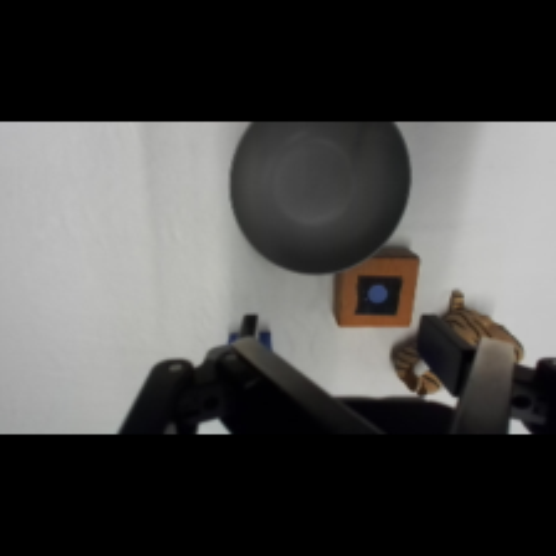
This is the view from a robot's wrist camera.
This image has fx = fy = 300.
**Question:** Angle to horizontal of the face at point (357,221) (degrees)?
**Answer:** about 49 degrees

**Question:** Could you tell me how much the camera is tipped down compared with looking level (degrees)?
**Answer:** about 73 degrees

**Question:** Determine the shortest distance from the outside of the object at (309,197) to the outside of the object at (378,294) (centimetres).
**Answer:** about 4 cm

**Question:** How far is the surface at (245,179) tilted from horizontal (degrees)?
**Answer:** about 59 degrees

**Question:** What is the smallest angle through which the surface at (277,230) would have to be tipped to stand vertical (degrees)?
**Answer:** about 38 degrees

